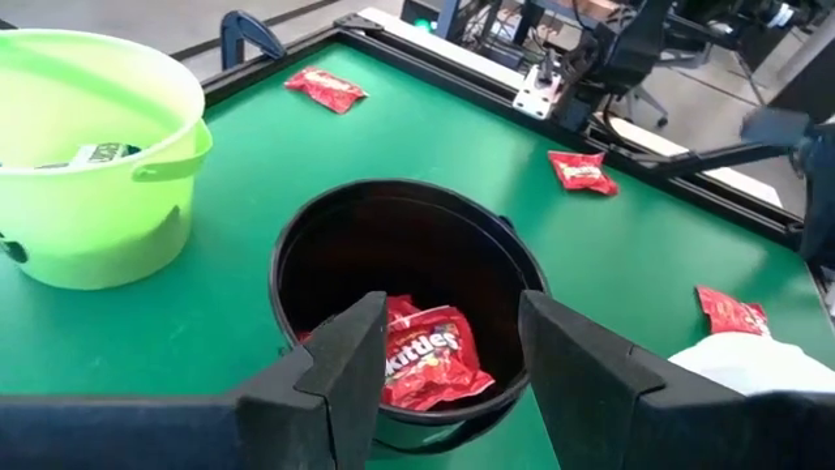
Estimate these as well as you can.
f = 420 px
Q1. Which side is the green bucket near (94,216) on compared to the black bucket near (393,235) in the image, right or left?
[A] right
[B] left
A1. B

Q2. Does a 3.8 in forward stroke of the gripper leave the fingertips short of the green bucket near (94,216)?
[A] No
[B] Yes
A2. B

